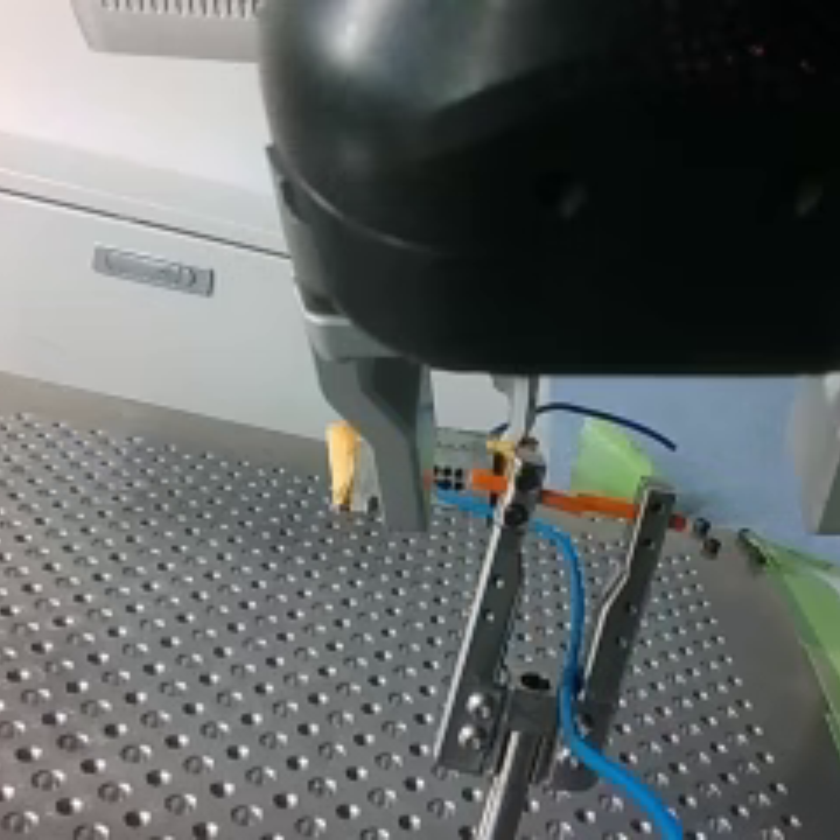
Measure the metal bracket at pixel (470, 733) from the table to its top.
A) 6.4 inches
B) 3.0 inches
A
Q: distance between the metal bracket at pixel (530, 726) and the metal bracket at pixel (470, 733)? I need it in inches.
0.5 inches
